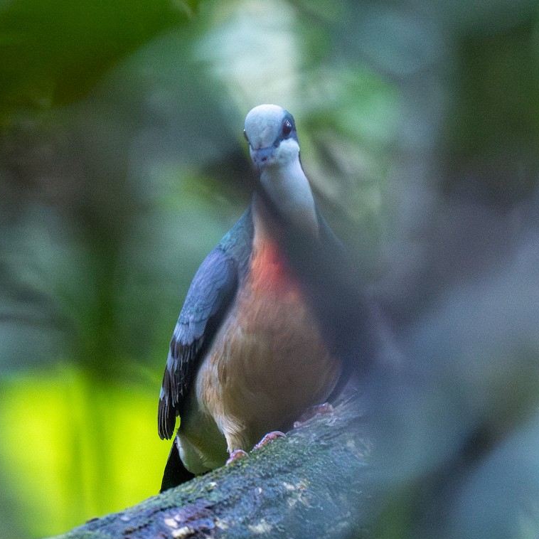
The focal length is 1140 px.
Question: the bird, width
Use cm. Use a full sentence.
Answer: The physical width of the bird comes out to 10.2 cm.

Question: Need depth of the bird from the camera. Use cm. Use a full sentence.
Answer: Measured from the camera, the bird is 64.1 cm away.

